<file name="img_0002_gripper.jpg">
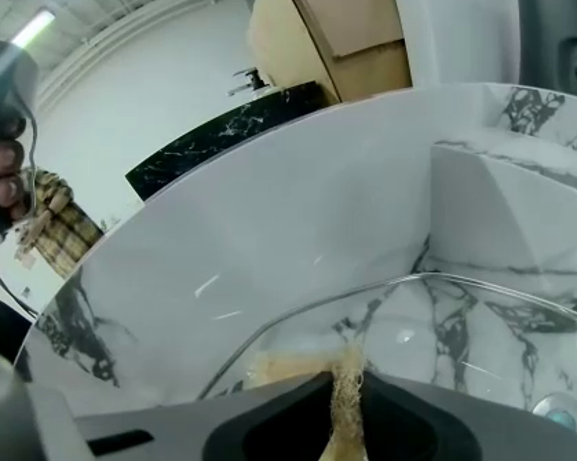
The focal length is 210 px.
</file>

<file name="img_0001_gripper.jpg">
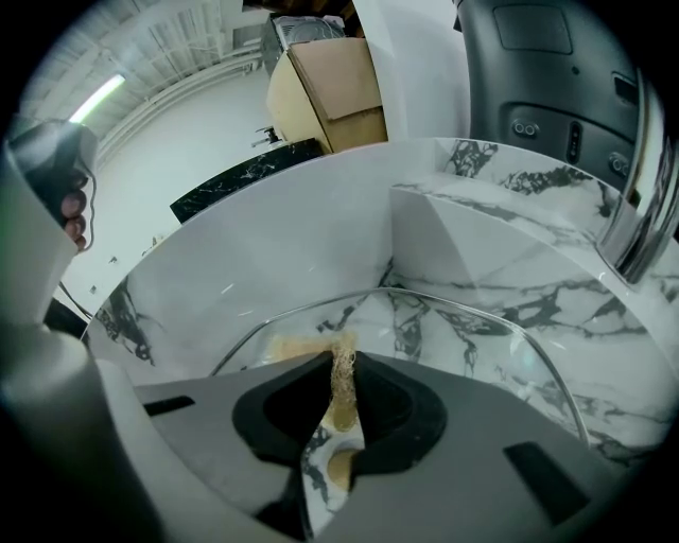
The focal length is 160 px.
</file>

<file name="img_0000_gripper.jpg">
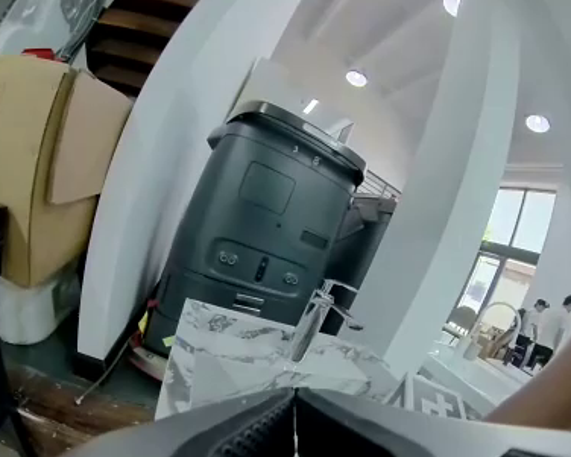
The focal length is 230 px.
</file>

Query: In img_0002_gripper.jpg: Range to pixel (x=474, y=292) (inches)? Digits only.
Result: 5.4
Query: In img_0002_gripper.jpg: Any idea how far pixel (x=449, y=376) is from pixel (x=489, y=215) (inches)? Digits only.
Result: 4.9
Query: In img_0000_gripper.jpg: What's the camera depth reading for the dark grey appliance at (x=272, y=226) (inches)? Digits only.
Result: 28.9
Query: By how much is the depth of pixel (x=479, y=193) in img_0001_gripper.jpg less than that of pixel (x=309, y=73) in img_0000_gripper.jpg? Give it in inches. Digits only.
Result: 172.6
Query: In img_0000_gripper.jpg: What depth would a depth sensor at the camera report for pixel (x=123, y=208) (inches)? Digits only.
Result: 21.5
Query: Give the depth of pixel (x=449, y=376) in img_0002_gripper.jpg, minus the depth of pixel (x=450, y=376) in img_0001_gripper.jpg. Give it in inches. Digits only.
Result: 1.4
